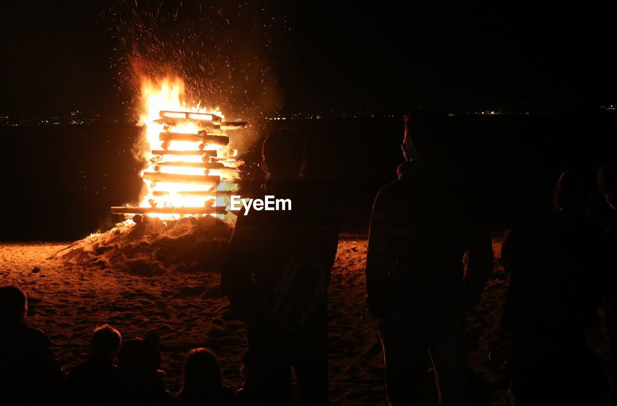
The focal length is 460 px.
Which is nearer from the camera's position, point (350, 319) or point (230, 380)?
point (230, 380)

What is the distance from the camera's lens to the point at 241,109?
5797 centimetres

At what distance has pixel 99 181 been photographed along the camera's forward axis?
33.8 m

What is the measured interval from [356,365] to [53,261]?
737cm

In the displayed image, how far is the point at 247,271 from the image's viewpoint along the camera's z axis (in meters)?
2.24

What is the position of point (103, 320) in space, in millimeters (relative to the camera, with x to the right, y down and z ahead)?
(-2797, 1598, 6234)

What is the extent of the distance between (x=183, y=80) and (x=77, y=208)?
12.7m

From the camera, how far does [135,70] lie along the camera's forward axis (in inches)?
442

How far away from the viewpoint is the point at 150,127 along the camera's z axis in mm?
10797

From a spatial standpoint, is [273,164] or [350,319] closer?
[273,164]

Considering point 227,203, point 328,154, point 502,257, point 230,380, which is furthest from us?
point 328,154

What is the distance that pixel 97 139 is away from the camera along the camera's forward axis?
66625mm

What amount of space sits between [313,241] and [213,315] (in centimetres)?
467

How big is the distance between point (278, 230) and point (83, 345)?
14.1 feet

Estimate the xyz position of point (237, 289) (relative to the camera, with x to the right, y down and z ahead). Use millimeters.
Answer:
(-340, 415, 2201)

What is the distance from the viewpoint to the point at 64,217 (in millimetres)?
18625

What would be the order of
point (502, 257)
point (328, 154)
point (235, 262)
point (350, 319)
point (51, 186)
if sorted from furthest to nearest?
point (328, 154), point (51, 186), point (350, 319), point (502, 257), point (235, 262)

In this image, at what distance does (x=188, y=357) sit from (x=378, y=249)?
148cm

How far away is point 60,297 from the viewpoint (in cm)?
712

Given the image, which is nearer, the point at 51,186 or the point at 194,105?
the point at 194,105

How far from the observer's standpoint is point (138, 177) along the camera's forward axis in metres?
32.1

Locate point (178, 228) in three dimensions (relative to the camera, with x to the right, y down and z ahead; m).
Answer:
(-2.88, 0.56, 10.13)

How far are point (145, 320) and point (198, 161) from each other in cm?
480
